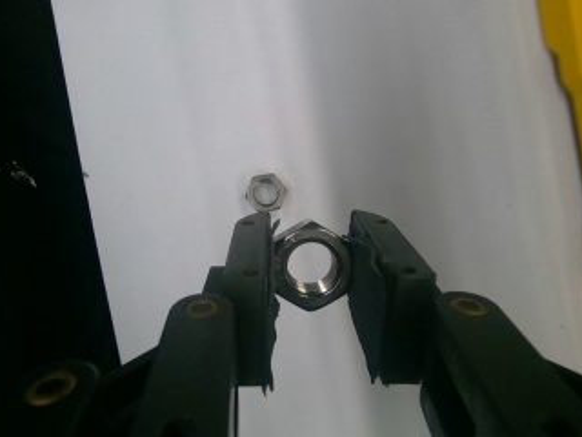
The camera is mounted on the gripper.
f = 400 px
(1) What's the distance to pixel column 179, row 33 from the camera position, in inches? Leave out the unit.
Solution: 8.9
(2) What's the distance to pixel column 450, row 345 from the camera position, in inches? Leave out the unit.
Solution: 2.5
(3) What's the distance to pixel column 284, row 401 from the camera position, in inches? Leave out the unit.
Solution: 9.1
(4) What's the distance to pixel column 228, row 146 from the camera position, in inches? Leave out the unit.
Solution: 9.0
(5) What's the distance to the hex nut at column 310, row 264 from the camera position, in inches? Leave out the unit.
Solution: 9.2
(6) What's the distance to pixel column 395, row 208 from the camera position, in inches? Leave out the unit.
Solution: 9.3
